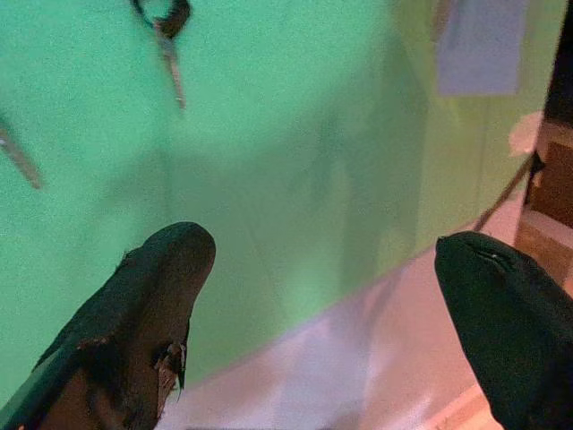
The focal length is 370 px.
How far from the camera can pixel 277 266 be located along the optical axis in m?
0.288

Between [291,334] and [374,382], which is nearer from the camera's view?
[291,334]

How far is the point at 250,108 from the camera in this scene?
21.1 centimetres

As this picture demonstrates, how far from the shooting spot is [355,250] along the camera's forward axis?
325 millimetres

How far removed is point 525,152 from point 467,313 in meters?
0.377

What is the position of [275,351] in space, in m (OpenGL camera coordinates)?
(-0.014, -0.130, -0.348)

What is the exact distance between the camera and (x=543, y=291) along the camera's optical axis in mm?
68

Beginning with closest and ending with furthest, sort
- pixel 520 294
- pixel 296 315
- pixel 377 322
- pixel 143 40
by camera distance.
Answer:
pixel 520 294, pixel 143 40, pixel 296 315, pixel 377 322

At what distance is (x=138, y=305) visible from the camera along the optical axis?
64 millimetres

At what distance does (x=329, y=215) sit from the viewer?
0.286 m

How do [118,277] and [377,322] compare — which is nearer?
[118,277]

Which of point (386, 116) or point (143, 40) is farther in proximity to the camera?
point (386, 116)

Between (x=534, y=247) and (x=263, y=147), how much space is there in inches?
30.84

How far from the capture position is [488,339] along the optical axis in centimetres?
7.6

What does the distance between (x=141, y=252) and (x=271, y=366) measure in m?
0.313

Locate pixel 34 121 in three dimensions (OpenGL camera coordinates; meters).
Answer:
(-0.117, 0.043, -0.166)

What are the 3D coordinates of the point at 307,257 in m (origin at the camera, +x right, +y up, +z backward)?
(0.015, -0.035, -0.299)

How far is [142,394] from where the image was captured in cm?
6.4

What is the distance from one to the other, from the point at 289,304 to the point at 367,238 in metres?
0.090

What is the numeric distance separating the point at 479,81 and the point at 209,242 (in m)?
0.280

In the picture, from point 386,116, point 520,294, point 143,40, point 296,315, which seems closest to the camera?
point 520,294

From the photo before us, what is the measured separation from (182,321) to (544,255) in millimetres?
887

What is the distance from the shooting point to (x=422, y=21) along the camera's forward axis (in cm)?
23.5
